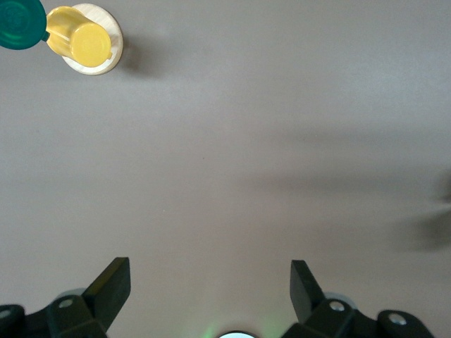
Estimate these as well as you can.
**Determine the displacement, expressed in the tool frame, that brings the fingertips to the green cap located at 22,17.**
Left: 0.203m, up: 0.212m and forward: 0.137m

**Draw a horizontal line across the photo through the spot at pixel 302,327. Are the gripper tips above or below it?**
Above

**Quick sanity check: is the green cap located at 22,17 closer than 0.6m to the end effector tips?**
Yes

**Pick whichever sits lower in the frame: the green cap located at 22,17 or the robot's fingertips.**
The robot's fingertips

